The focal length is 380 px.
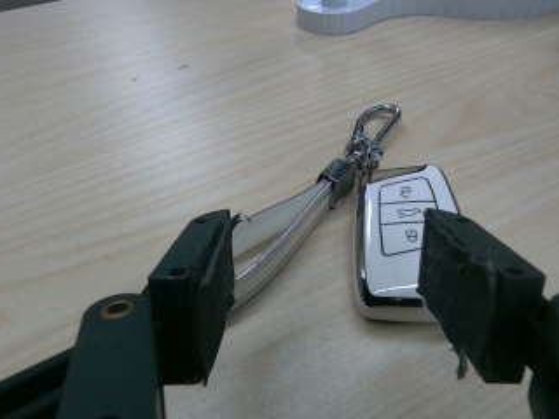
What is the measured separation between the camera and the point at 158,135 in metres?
0.214

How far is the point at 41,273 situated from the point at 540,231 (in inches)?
7.99

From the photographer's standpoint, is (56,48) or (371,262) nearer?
(371,262)

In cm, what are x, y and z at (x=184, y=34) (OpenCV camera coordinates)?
(-7.5, -14.0, 30.4)

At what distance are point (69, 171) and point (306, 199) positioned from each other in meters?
0.129

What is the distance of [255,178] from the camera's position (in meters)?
0.184

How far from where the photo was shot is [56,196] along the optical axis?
18.8 centimetres

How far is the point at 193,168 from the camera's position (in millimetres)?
193

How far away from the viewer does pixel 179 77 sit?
256 mm

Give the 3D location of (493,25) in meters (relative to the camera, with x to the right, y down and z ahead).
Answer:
(0.160, -0.138, 0.274)

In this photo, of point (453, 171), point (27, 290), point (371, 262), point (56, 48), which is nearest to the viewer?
point (371, 262)

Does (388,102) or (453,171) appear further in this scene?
(388,102)

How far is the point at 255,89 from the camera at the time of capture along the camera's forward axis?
238 millimetres

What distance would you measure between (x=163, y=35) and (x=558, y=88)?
279 millimetres

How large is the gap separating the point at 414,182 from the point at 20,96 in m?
0.256

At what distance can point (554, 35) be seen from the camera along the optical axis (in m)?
0.256

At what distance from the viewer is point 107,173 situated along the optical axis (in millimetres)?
196
